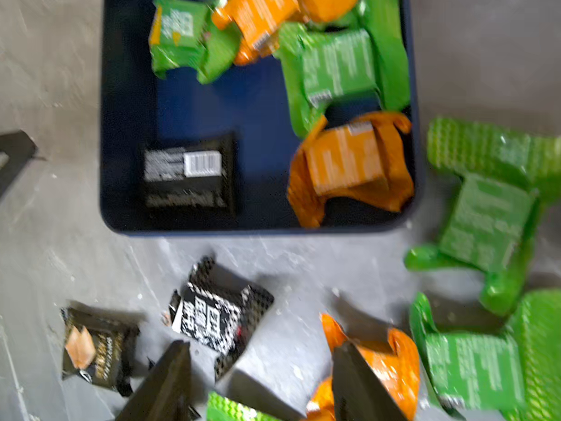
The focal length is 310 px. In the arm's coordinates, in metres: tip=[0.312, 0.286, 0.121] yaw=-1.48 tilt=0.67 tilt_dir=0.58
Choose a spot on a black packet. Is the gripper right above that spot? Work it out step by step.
Black packet: pixel (187, 176)
Going straight down, the gripper lands at: (315, 285)
Error right in the image ≈ -0.085 m
Error up in the image ≈ 0.067 m
Image right, in the arm's axes = (cos(yaw), sin(yaw)) = (cos(-1.48), sin(-1.48)) = (0.091, -0.996)
Image up, in the arm's axes = (-sin(yaw), cos(yaw)) = (0.996, 0.091)
Move = error right × image right + error up × image up = -0.085 × (0.091, -0.996) + 0.067 × (0.996, 0.091) = (0.059, 0.091) m
Goal = tip + move = (0.312, 0.286) + (0.059, 0.091) = (0.371, 0.377) m
Length of the move = √(0.059² + 0.091²) = 0.108 m
Lined up (within 0.02 m)? 0.108 ≥ 0.02, so no
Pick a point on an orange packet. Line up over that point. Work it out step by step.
Orange packet: pixel (354, 166)
Going straight down, the gripper lands at: (315, 285)
Error right in the image ≈ 0.027 m
Error up in the image ≈ 0.069 m
Image right, in the arm's axes = (cos(yaw), sin(yaw)) = (cos(-1.48), sin(-1.48)) = (0.091, -0.996)
Image up, in the arm's axes = (-sin(yaw), cos(yaw)) = (0.996, 0.091)
Move = error right × image right + error up × image up = 0.027 × (0.091, -0.996) + 0.069 × (0.996, 0.091) = (0.071, -0.021) m
Goal = tip + move = (0.312, 0.286) + (0.071, -0.021) = (0.383, 0.265) m
Length of the move = √(0.071² + (-0.021)²) = 0.074 m
Lined up before the move (within 0.02 m)? 0.074 ≥ 0.02, so no
